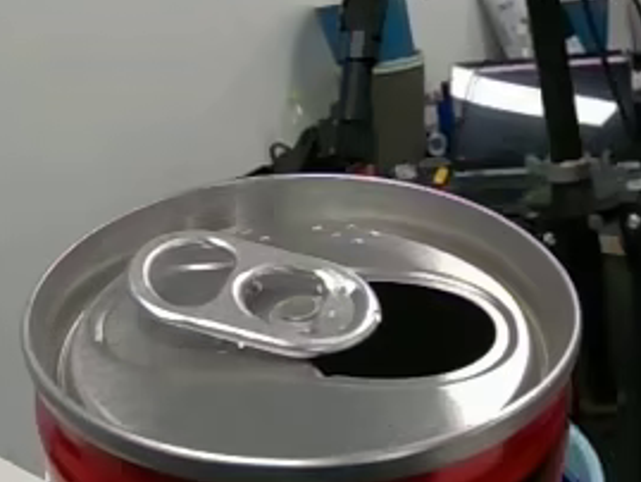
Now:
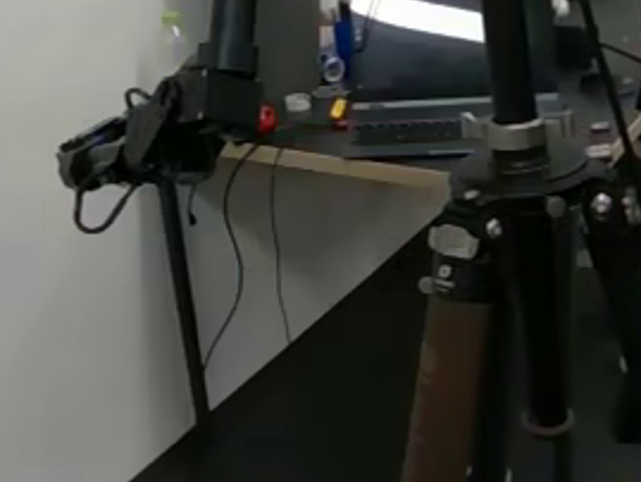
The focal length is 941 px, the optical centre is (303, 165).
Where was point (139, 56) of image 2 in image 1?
[267, 131]
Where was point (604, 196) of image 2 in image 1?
[635, 216]
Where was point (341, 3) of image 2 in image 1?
[443, 86]
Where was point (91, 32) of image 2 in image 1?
[228, 111]
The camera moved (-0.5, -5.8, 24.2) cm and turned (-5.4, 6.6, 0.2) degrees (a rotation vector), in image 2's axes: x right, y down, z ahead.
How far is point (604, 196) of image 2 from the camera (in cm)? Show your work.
Match in image 1: (635, 216)
Lens distortion: small
With the camera's turn undone = (635, 216) rotated by (5.4, -6.6, -0.2) degrees = (517, 126)
Disparity in x = 517 - 604 = -87 px
Pixels from centre = 517 - 303 = 214 px
Depth = (focal length * move right - pixels from centre * move ahead) / disparity = (941 * (-0.5) - 214 * 24.2) / (-87) = (-470.5 - 5178.8) / (-87) = -5649.3 / (-87) = 64.9 cm
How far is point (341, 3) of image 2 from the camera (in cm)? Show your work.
Match in image 1: (443, 86)
Lens distortion: small
With the camera's turn undone = (443, 86) rotated by (5.4, -6.6, -0.2) degrees = (334, -3)
Disparity in x = 334 - 341 = -7 px, too small to triangulate
Depth by eye ≈ 190.2 cm
